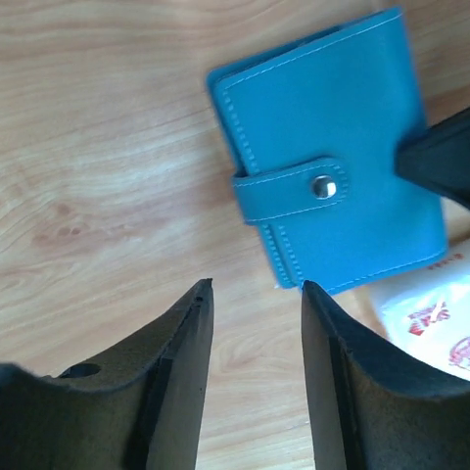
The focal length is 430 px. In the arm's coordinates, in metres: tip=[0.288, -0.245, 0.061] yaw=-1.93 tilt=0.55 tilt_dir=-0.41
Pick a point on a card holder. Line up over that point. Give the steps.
Card holder: at (317, 103)
Where the gripper would land: (253, 237)
Gap right in the image ≈ 0.024 m
Gap up in the image ≈ 0.061 m
Image right, in the arm's axes = (cos(yaw), sin(yaw)) = (cos(-1.93), sin(-1.93)) = (-0.352, -0.936)
Image up, in the arm's axes = (-sin(yaw), cos(yaw)) = (0.936, -0.352)
Move = gap right × image right + gap up × image up = 0.024 × (-0.352, -0.936) + 0.061 × (0.936, -0.352) = (0.049, -0.044) m
Target = tip + move = (0.288, -0.245) + (0.049, -0.044) = (0.337, -0.289) m
Length of the move = √(0.049² + (-0.044)²) = 0.066 m
Already lined up (within 0.02 m)? 0.066 ≥ 0.02, so no
